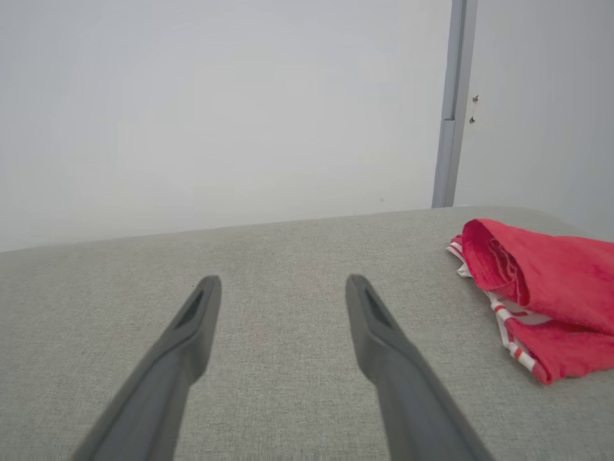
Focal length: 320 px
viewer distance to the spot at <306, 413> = 20.5 cm
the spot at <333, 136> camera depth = 62.4 cm
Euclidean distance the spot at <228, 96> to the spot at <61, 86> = 31.2 cm
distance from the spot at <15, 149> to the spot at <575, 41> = 111.6 cm
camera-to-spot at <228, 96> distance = 58.3 cm
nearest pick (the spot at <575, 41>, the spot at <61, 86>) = The spot at <61, 86>
